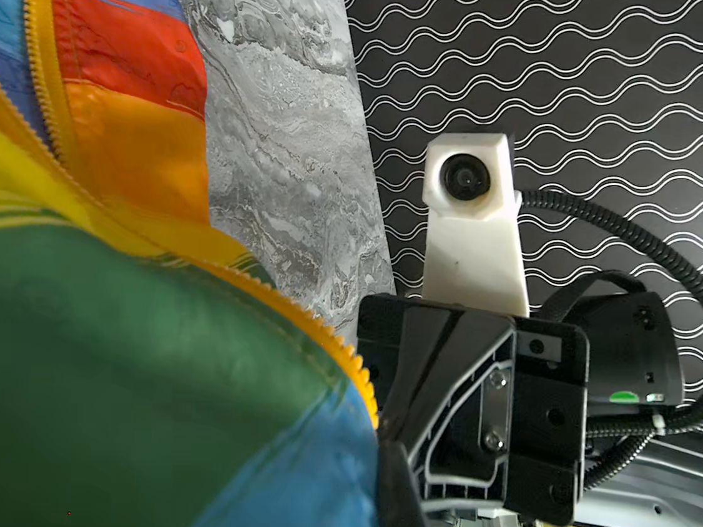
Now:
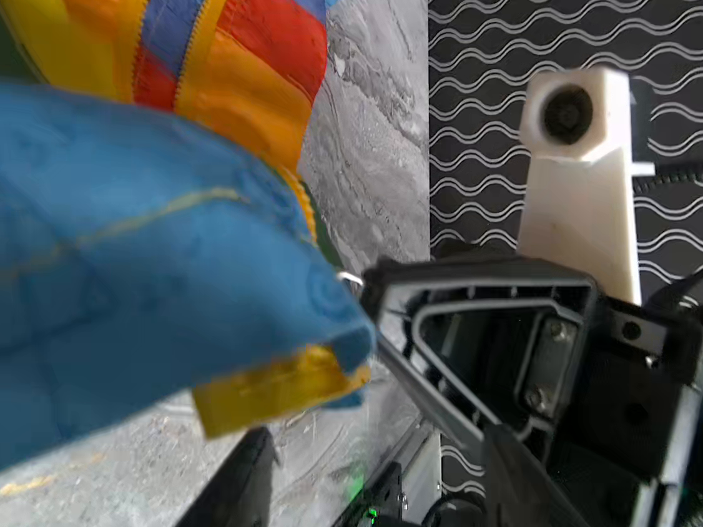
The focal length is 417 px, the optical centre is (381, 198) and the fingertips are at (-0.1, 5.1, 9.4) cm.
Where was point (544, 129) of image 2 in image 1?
[444, 191]
